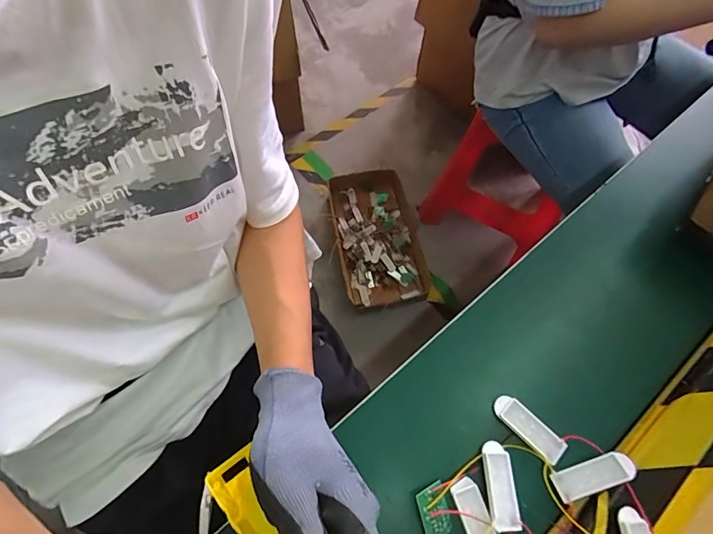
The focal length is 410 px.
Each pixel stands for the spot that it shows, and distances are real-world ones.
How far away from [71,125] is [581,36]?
760mm

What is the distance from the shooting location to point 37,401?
0.991 feet

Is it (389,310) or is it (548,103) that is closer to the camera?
(548,103)

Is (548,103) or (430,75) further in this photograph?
(430,75)

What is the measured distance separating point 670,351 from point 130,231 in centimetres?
45.7

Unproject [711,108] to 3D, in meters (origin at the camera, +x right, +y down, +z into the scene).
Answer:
(0.441, -0.197, 0.518)

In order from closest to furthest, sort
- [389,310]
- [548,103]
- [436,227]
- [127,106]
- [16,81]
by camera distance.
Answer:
1. [16,81]
2. [127,106]
3. [548,103]
4. [389,310]
5. [436,227]

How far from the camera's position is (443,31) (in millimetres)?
1249

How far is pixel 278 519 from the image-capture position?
236 mm

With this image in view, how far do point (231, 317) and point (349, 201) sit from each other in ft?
2.984

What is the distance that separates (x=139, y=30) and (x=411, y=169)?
1246 mm

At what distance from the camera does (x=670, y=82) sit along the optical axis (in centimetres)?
79.1

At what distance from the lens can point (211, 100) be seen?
0.859 feet

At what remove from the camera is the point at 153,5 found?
0.212 meters

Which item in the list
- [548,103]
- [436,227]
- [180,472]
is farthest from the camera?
[436,227]

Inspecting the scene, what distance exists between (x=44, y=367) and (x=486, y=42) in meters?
0.834

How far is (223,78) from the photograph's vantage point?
10.53 inches

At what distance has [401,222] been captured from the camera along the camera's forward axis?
127.1 centimetres

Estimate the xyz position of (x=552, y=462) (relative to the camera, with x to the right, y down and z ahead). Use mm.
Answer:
(149, 149, 317)

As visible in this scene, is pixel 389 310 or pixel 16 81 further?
pixel 389 310

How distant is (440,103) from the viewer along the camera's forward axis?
140.5 centimetres

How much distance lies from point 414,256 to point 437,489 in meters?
0.934

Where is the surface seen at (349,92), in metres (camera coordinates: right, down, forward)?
(-0.026, -0.639, 1.513)
